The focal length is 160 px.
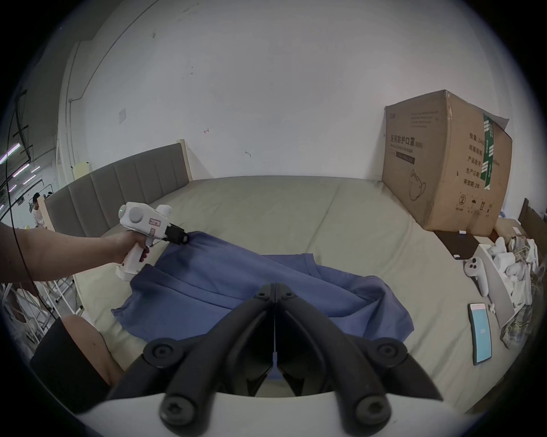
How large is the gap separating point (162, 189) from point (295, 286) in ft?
3.840

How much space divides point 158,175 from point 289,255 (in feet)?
3.628

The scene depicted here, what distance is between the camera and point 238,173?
118.5 centimetres

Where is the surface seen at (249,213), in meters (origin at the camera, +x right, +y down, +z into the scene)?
(-0.090, -0.021, 0.614)

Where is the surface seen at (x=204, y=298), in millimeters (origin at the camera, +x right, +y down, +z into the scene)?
(-137, 159, 277)

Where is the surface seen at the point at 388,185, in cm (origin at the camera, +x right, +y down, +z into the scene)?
(67.9, -19.5, 78.6)

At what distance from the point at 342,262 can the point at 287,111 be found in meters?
0.949

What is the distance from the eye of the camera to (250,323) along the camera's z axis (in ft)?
0.223

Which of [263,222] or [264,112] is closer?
[263,222]

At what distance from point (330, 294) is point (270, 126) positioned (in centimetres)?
103.1

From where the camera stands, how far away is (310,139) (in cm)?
93.7

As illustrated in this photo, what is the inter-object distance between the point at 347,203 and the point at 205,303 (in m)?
0.608

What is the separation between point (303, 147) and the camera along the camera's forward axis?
0.975 meters

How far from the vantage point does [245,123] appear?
98.5 cm

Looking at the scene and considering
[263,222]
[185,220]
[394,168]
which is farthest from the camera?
[394,168]

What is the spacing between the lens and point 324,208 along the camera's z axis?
1.974 ft

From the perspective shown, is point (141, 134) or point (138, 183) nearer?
point (138, 183)

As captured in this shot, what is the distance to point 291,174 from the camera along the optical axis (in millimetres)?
1087

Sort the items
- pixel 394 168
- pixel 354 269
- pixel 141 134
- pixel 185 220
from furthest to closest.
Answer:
pixel 141 134 → pixel 394 168 → pixel 185 220 → pixel 354 269

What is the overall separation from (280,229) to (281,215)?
0.292 ft

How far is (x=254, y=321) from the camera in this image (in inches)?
2.74

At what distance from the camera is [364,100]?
0.707 m

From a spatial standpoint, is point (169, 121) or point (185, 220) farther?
point (169, 121)
